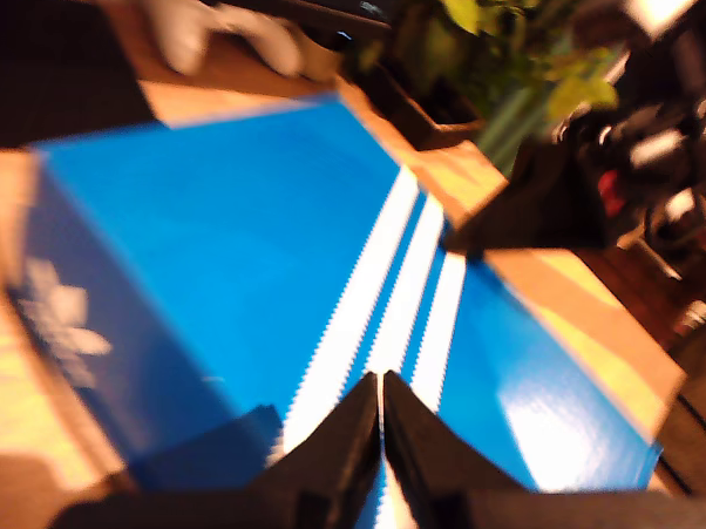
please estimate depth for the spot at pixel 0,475 Around 24.9 centimetres
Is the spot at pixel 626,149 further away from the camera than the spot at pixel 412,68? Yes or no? No
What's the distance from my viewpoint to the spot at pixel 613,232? Around 29.3 centimetres
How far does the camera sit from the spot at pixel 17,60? Around 42.8 centimetres
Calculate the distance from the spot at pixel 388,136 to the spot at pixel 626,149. Around 39.6 centimetres
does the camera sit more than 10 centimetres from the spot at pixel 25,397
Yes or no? Yes
